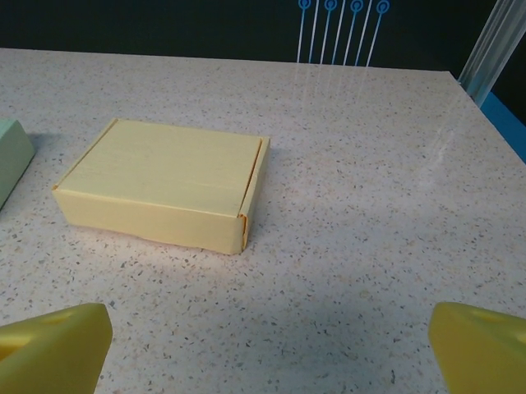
Is the box at (165, 184)'s width bigger than 0.21 meters? Return JSON.

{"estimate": false}

Give me the depth of the box at (165, 184). In m, please. Return JSON.

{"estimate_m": 0.246}

